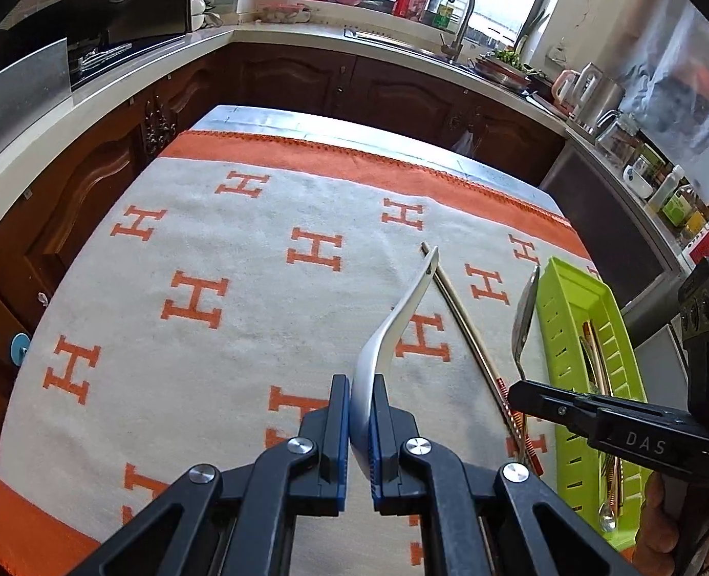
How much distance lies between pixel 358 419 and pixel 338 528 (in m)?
0.103

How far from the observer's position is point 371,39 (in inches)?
34.78

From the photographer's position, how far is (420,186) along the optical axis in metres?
0.383

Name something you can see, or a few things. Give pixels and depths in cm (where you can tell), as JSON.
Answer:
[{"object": "white ceramic spoon", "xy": [393, 326], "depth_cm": 14.5}, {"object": "tray", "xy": [565, 291]}]

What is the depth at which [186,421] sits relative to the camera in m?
0.159

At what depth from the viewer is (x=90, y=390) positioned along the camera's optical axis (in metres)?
0.147

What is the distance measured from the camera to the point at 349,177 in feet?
1.178

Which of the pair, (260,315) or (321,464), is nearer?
(321,464)

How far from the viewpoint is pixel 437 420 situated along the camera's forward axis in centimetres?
20.1

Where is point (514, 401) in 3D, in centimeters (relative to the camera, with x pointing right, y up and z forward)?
(9.9, -6.8, 16.7)

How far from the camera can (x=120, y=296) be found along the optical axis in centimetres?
19.5

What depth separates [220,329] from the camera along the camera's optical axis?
8.03 inches

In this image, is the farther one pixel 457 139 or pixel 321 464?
pixel 457 139

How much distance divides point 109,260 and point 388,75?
0.837 m

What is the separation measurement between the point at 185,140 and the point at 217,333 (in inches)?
11.87

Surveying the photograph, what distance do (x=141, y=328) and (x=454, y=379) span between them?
23.5cm

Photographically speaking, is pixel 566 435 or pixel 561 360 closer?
pixel 566 435

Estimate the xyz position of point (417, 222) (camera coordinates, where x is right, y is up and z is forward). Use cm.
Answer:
(6.9, 7.2, 33.5)
